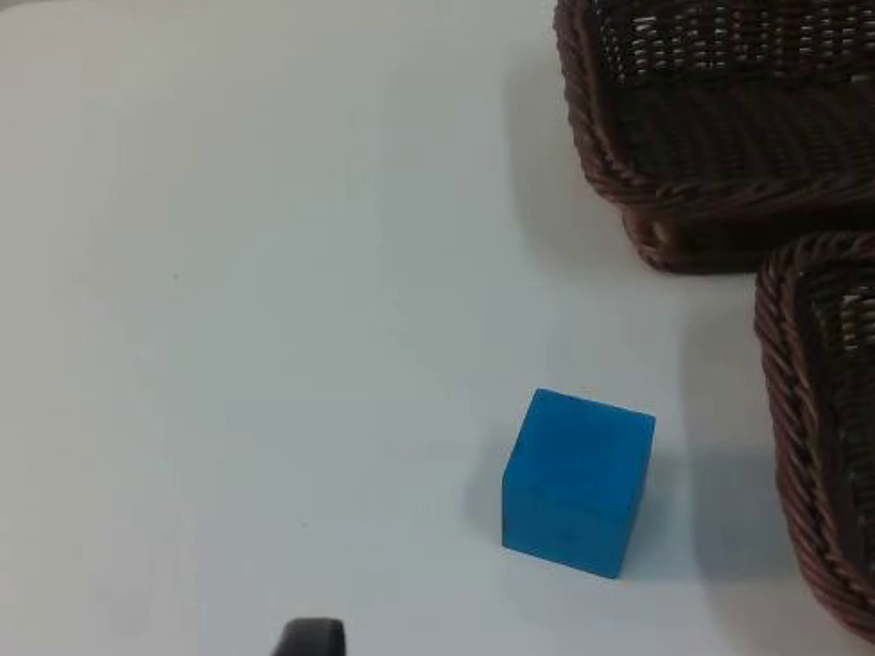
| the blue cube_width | 4.9 centimetres. |
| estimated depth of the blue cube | 41.8 centimetres. |
